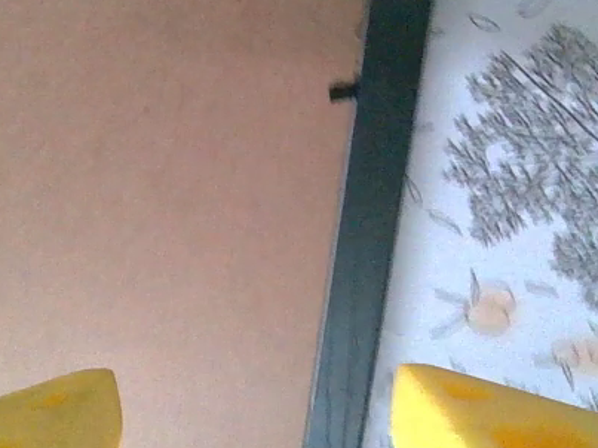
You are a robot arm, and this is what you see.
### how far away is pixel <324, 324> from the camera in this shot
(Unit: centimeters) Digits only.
18.0

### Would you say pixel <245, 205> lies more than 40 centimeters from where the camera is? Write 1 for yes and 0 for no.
0

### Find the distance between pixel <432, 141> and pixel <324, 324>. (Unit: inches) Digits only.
2.5

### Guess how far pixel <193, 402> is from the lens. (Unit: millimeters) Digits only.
197

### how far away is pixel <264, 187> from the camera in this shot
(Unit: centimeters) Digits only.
17.2

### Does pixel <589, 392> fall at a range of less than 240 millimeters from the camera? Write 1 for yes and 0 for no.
1

